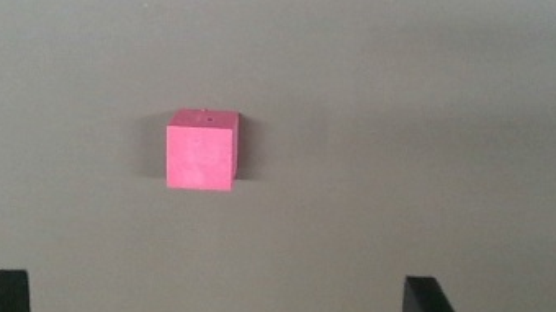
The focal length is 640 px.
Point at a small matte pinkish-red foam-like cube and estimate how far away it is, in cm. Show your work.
Pixel: (203, 134)
Opposite edges: (202, 110), (202, 188)
Size in the image = 188 - 110 = 78 px
Real size ≈ 7.4 cm
Distance from the camera = focal length · real size / size in the image = 640 · 7.4 / 78 = 60.7 cm
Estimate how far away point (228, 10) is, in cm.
60.6
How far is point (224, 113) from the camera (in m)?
0.619
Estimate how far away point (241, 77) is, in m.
0.617
